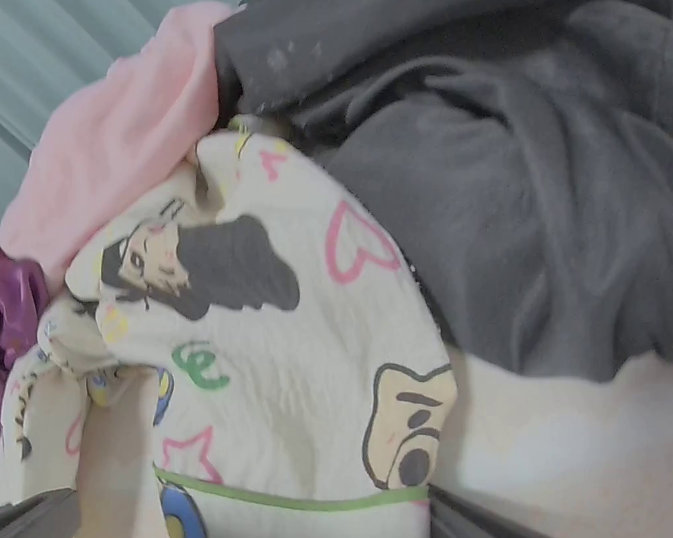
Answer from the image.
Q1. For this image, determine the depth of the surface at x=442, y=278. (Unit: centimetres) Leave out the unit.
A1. 10.2

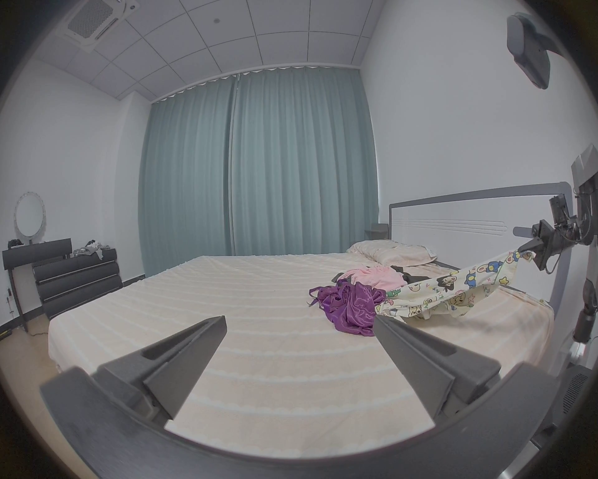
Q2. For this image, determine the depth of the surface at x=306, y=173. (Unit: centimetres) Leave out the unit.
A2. 171.8

